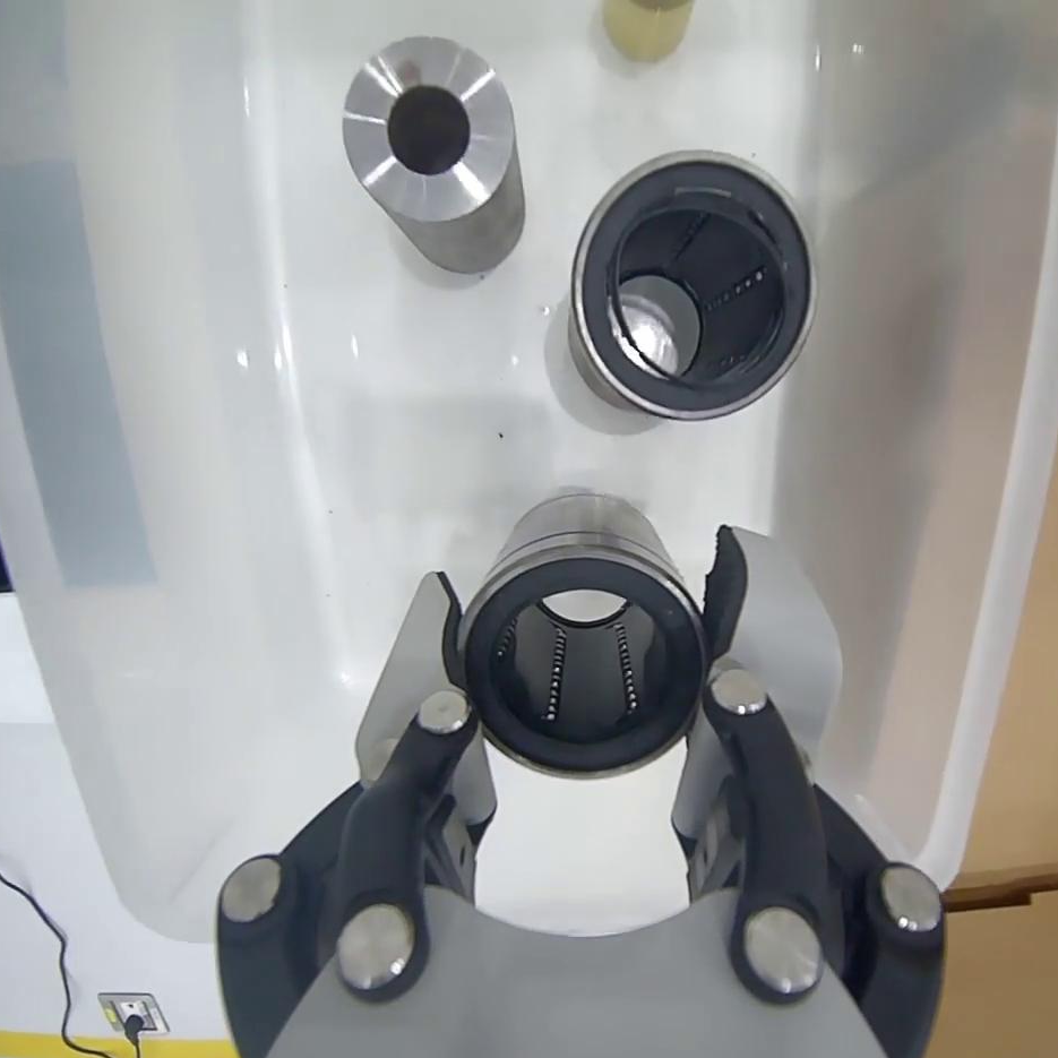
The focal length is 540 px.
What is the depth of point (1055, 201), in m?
0.085
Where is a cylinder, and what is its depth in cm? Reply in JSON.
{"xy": [428, 130], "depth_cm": 11.7}
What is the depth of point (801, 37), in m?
0.152
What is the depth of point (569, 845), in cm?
23.5
